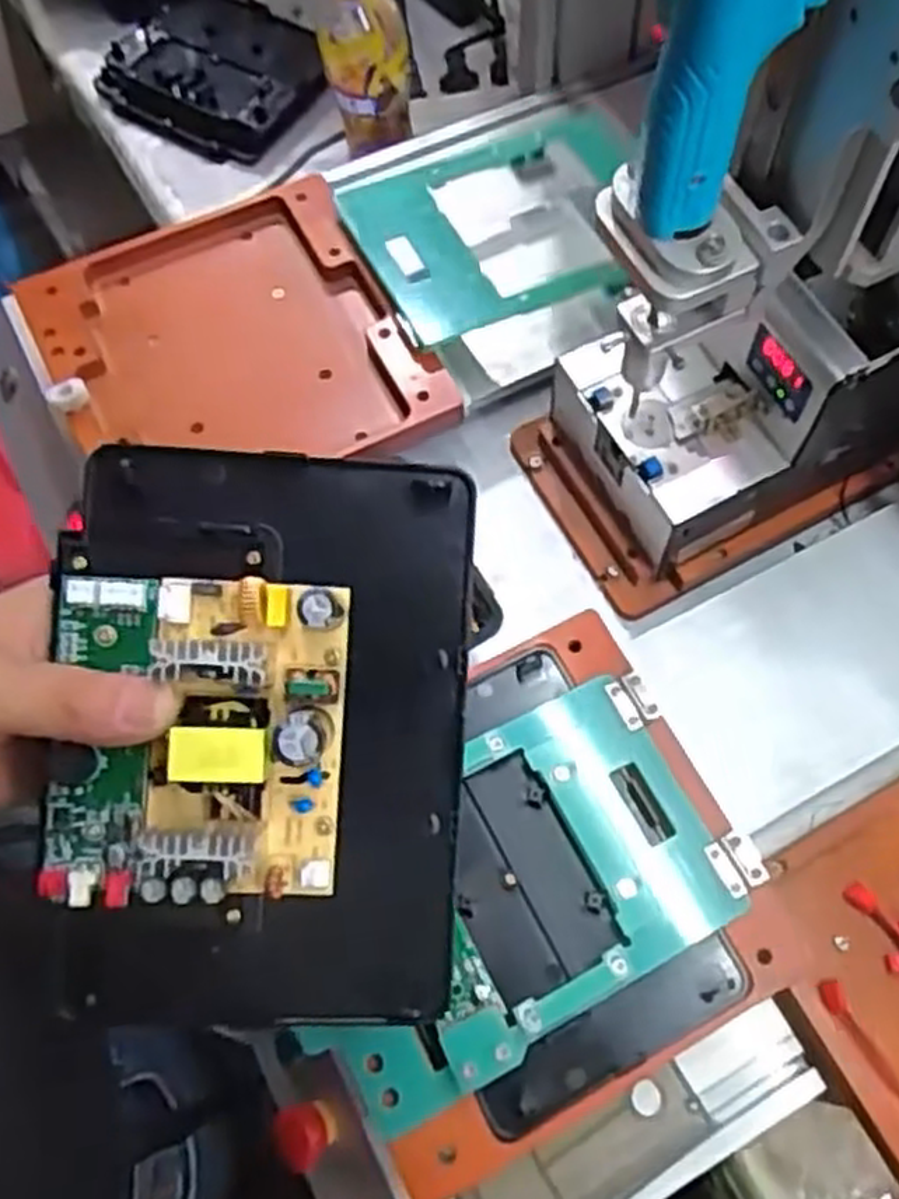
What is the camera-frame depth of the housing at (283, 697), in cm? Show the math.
Opposite edges: (254, 451), (254, 1026)
True size parallel to the image plane ≈ 18.4 cm
Size in the image = 1026 - 451 = 575 px
Focal length ≈ 990 px
Distance = focal length · true size / size in the image = 990 · 18.4 / 575 = 31.7 cm
